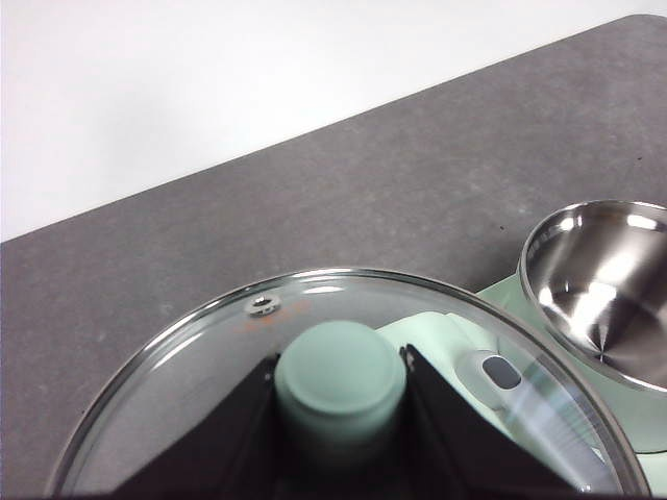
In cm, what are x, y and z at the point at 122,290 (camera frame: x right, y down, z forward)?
(-23.1, 4.2, 50.2)

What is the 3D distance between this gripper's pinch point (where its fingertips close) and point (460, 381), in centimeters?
5.6

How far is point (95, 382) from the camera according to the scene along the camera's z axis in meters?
0.43

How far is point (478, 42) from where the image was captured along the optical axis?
0.72m

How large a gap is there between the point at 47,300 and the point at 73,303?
0.098ft

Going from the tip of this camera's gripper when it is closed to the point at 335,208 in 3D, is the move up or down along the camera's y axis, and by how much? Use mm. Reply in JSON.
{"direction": "up", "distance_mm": 77}

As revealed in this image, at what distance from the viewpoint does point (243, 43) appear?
1.802ft

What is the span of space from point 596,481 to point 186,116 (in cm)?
55.6

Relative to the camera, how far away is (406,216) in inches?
21.75

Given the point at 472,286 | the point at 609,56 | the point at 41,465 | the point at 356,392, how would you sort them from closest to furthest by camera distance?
the point at 356,392 < the point at 41,465 < the point at 472,286 < the point at 609,56

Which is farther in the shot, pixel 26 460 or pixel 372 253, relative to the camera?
pixel 372 253

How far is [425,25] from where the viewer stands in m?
0.66

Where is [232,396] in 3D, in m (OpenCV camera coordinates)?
(-0.021, 0.029, 0.094)

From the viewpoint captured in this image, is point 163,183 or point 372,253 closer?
point 372,253

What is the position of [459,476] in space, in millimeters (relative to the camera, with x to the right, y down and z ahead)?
(17, 33, 69)

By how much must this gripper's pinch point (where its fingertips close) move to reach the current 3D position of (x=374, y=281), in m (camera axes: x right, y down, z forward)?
(0.013, -0.015, 0.049)

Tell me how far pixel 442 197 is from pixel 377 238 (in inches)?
4.01

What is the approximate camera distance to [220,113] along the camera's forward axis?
59.1 cm

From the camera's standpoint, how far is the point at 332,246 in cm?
52.7

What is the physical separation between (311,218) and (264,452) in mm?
474

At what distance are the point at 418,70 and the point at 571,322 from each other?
0.45 metres

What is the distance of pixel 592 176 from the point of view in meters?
0.58

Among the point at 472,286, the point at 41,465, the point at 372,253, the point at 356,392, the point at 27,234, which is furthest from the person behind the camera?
the point at 27,234

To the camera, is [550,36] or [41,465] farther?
[550,36]

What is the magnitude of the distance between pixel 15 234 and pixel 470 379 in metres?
0.59

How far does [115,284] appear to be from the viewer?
0.51 metres

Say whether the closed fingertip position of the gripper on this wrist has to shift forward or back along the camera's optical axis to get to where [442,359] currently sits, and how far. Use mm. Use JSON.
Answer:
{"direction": "forward", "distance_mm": 35}
